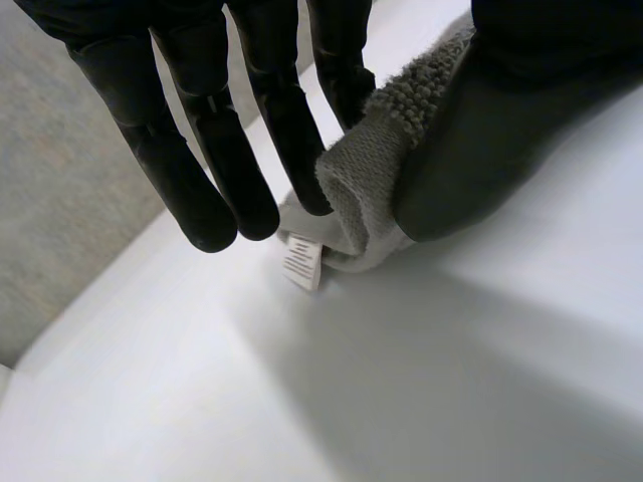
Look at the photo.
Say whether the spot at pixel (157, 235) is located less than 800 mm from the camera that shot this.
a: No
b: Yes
b
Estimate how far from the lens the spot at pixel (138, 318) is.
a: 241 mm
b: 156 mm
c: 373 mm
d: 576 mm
c
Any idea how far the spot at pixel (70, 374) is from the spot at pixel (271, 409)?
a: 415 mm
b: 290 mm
b
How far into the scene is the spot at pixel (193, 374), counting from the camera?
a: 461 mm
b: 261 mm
b
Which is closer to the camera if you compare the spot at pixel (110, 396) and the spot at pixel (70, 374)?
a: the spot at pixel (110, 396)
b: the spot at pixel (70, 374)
a
